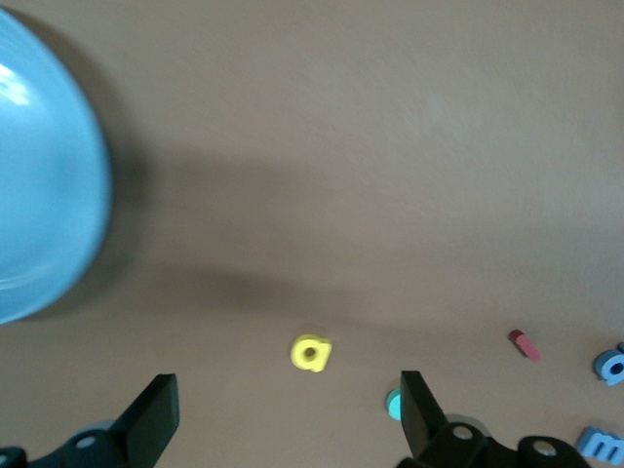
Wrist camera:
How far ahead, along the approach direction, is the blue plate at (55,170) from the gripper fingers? 7.6 centimeters ahead.
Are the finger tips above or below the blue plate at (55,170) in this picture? The finger tips appear below the blue plate at (55,170) in the picture.
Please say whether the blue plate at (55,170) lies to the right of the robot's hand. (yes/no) no
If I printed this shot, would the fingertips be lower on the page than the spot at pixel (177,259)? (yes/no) Yes.
